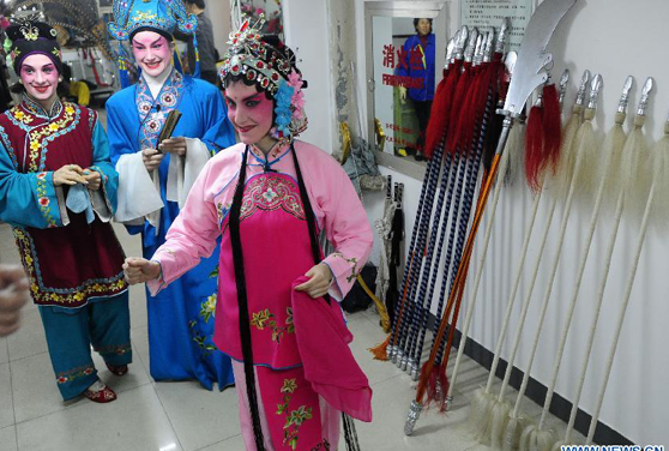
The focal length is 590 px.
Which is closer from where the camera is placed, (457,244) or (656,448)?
(656,448)

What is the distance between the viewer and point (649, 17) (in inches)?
68.7

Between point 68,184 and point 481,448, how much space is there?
6.04 feet

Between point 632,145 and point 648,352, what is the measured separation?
2.25 ft

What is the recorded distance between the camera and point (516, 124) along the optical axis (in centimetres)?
216

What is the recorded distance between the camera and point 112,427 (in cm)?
246

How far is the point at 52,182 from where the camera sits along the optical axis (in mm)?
2203

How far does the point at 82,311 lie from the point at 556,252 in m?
1.92

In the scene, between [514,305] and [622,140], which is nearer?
[622,140]

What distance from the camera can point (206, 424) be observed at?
244cm

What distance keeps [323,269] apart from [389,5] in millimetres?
1750

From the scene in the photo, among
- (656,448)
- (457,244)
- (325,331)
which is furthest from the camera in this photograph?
(457,244)

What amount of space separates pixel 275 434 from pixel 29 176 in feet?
4.36

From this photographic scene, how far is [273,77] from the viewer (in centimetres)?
155

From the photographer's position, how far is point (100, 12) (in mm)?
4362

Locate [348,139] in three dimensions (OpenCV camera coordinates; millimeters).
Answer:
(76, -471, 3262)

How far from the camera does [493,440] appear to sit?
2.19 metres

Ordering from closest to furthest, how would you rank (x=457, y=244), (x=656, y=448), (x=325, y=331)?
(x=325, y=331)
(x=656, y=448)
(x=457, y=244)

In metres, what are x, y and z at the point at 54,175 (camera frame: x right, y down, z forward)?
(-1.05, -0.19, 2.21)

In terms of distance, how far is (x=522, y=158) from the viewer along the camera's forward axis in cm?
224

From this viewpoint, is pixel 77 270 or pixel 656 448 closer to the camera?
pixel 656 448

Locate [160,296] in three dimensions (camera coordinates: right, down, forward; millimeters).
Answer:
(-762, 312, 2579)

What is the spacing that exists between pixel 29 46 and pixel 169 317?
1224 mm
